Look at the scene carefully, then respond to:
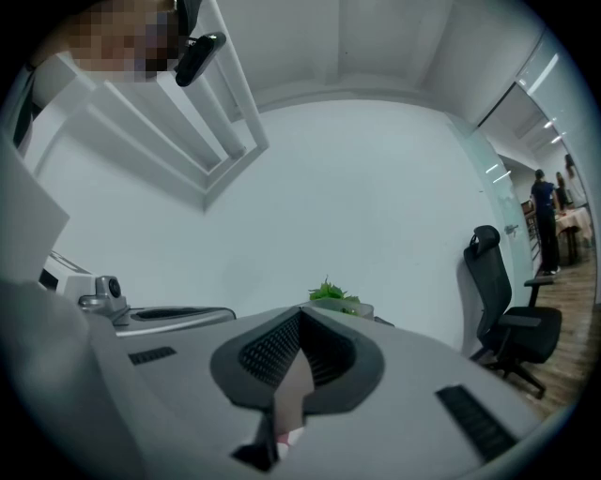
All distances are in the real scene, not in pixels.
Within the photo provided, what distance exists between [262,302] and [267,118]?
1.443 meters

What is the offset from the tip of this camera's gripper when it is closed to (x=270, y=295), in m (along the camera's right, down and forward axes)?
(-0.155, 0.266, 0.605)

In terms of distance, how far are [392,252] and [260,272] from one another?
73.3cm

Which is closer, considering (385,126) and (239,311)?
(239,311)

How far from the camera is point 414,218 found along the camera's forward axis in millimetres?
724

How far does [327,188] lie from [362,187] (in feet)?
0.728

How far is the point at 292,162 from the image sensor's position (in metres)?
0.879

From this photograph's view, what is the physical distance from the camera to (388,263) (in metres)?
0.689

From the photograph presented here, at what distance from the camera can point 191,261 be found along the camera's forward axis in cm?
76.3

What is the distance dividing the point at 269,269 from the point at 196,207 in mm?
674

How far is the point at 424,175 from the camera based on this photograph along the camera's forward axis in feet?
2.549

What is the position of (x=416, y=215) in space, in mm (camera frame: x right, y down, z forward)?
(711, -130, 727)

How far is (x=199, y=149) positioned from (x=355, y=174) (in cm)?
109.6

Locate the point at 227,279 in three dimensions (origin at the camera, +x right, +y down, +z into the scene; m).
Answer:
(-0.428, 0.256, 0.751)

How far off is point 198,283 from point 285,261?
0.599 m

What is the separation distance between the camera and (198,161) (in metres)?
0.855

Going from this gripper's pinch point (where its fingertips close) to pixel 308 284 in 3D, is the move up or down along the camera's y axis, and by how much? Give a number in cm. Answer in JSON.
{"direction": "down", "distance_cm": 19.8}

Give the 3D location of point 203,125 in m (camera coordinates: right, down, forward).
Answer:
(-0.672, -0.763, 0.702)

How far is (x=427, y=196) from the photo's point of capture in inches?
29.29

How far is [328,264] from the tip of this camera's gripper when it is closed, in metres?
0.640

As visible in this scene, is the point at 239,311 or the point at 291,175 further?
the point at 291,175

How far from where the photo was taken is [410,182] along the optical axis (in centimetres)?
77.6

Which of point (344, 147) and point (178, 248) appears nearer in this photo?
point (178, 248)

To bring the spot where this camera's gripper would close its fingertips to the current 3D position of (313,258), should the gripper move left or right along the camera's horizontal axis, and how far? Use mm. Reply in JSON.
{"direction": "right", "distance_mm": 70}

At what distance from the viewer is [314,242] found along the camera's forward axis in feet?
2.471
